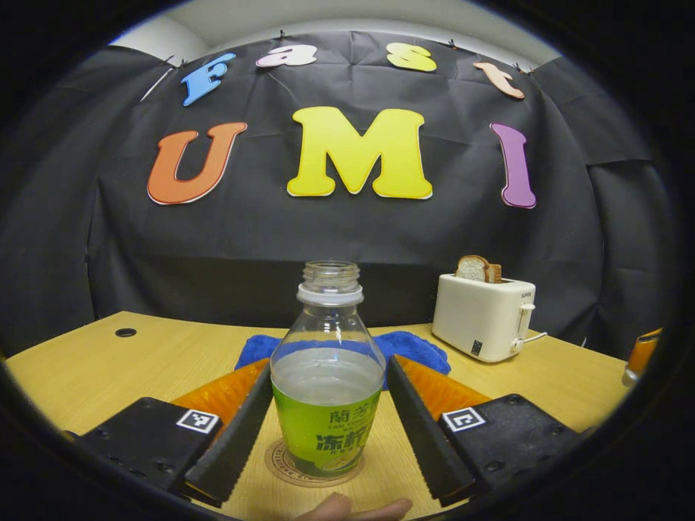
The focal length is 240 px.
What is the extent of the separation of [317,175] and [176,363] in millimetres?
484

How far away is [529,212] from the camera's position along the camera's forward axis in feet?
1.67

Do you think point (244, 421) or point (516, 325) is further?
point (516, 325)

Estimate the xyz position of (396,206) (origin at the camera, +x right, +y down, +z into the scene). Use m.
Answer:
(0.107, -0.135, 0.496)

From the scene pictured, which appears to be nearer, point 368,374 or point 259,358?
point 368,374

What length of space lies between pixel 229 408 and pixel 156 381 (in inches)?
10.32

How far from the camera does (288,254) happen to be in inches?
18.18

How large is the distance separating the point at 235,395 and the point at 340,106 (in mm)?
642

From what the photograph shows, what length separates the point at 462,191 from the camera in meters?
0.51

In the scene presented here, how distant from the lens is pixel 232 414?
6.9 cm

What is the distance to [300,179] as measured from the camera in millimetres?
462

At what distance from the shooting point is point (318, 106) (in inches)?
18.25

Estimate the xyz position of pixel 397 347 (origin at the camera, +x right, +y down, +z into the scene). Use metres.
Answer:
(0.083, 0.159, 0.353)

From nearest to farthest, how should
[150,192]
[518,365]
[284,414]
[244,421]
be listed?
1. [244,421]
2. [284,414]
3. [518,365]
4. [150,192]

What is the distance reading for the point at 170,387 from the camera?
0.19 metres

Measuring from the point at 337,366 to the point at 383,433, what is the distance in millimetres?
152

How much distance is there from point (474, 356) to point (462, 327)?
0.217ft

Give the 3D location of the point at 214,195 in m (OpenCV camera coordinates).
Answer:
(-0.296, -0.170, 0.449)

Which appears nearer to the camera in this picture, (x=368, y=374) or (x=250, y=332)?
(x=368, y=374)

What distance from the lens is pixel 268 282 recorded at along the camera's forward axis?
0.46 metres

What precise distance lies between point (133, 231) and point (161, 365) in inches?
17.05

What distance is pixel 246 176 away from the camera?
1.493 ft

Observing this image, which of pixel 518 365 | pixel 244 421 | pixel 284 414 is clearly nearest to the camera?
pixel 244 421
